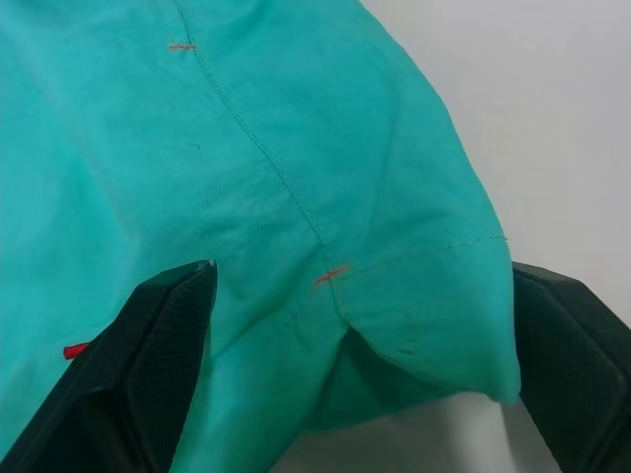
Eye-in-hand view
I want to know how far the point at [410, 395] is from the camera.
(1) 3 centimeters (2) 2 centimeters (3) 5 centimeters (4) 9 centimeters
4
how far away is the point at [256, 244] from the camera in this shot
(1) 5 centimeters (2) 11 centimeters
2
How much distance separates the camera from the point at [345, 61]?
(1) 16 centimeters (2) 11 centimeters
2
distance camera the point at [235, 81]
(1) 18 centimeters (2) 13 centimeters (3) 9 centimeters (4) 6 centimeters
2
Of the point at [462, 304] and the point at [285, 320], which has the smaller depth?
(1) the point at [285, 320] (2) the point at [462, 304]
2
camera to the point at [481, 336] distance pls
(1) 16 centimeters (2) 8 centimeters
2
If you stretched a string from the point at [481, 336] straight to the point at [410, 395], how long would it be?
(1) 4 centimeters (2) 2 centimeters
2
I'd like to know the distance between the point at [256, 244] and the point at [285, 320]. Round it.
2 centimeters
